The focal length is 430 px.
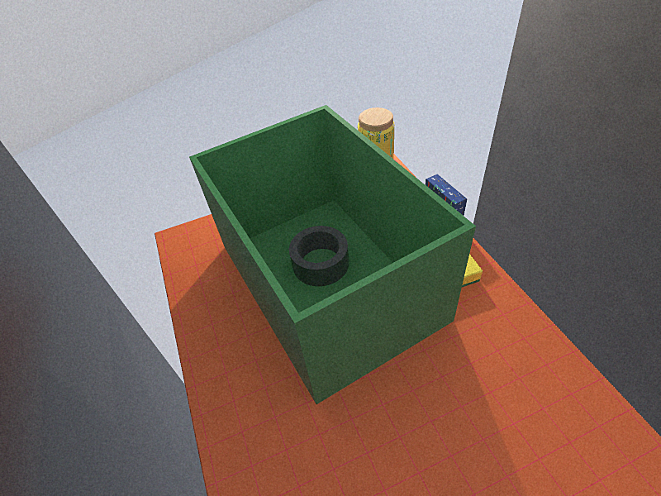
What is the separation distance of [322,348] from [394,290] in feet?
0.38

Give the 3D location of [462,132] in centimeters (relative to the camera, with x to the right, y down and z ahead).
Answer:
(81.3, -71.1, 265.5)

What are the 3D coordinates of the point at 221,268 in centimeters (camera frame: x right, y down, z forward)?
(-21.1, 3.9, 82.7)

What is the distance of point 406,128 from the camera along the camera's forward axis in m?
2.74

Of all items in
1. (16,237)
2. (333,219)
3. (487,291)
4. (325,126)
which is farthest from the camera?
(333,219)

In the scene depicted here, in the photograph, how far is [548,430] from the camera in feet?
1.91

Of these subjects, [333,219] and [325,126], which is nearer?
[325,126]

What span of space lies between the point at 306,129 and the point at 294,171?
8.6 cm

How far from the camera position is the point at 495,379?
635 mm

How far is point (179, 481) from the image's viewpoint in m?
0.95

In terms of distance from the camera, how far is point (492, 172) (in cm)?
120.4

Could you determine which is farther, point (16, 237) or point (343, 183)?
point (343, 183)

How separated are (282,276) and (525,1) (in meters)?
0.76

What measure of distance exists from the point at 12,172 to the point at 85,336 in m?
0.29

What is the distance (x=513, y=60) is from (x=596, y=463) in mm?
833

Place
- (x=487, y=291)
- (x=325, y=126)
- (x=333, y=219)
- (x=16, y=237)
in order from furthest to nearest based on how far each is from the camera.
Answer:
(x=333, y=219), (x=325, y=126), (x=487, y=291), (x=16, y=237)

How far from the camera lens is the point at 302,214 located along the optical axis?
906 mm

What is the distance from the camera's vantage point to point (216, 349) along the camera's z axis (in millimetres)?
708

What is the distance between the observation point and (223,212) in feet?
2.00

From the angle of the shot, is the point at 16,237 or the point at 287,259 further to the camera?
the point at 287,259

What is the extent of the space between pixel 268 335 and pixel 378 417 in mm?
225

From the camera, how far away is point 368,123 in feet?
2.79

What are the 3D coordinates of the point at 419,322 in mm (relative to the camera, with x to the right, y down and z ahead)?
(132, 111, 639)
